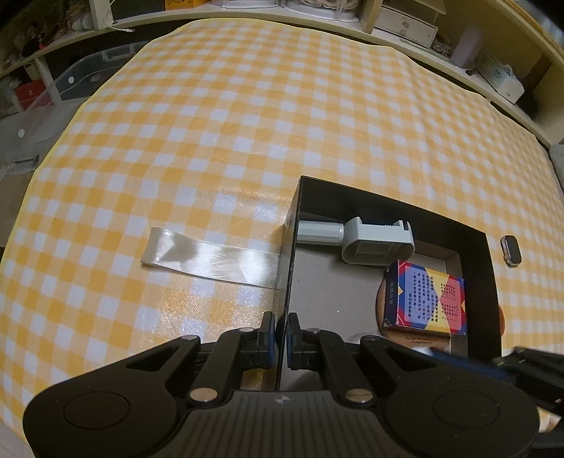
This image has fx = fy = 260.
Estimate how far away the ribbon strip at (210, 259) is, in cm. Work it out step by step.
Real size ≈ 3.0 cm
Opposite edges: (206, 277), (214, 243)
Size in the image = √((214 - 206)² + (277 - 243)²) = 35 px
Distance = focal length · real size / size in the image = 260 · 3.0 / 35 = 22.3 cm
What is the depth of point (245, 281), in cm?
21.5
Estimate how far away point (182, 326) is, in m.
0.193
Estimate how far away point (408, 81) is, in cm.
35.3
